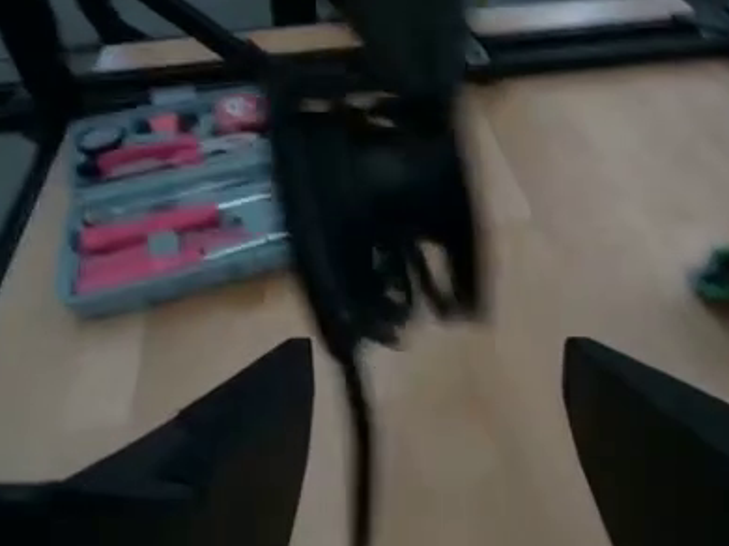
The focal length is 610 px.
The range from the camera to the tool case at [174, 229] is 48 centimetres.
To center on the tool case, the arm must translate left.
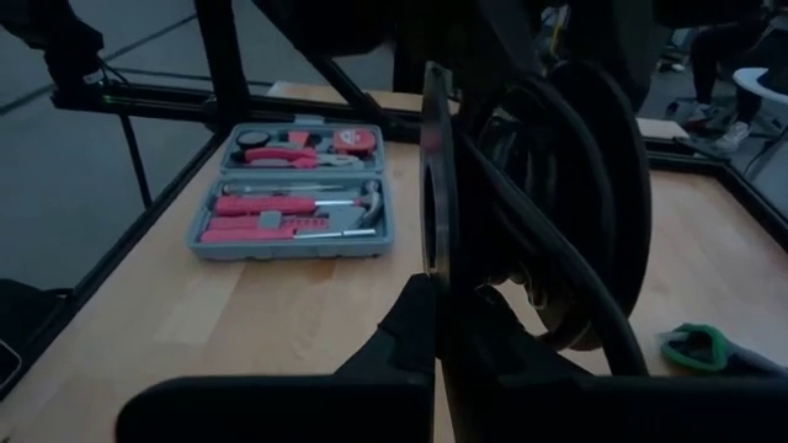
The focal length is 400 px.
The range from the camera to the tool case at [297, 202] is 44 centimetres.
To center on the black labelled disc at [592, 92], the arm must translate right.
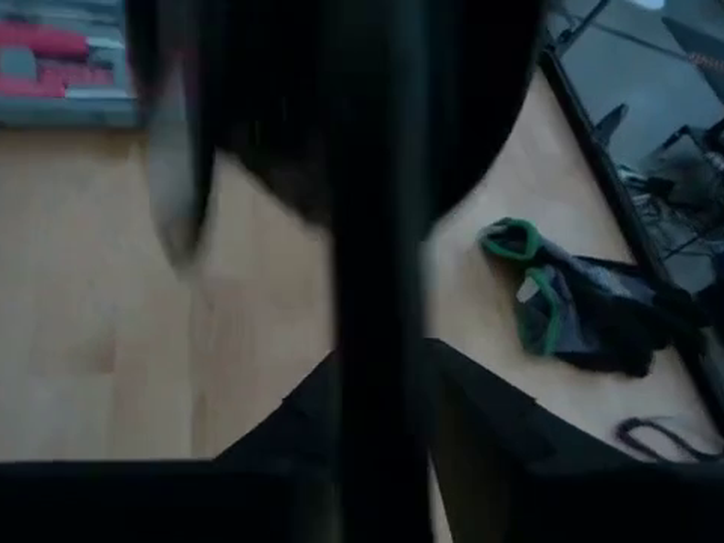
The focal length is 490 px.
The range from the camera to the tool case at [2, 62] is 34 centimetres.
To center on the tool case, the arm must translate left.
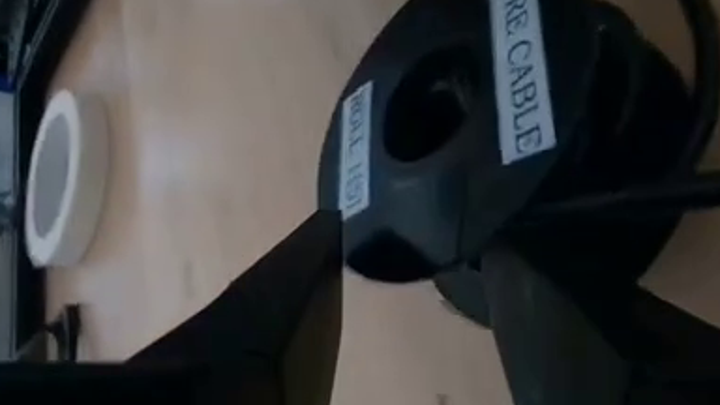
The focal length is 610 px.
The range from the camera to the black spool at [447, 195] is 10 centimetres.
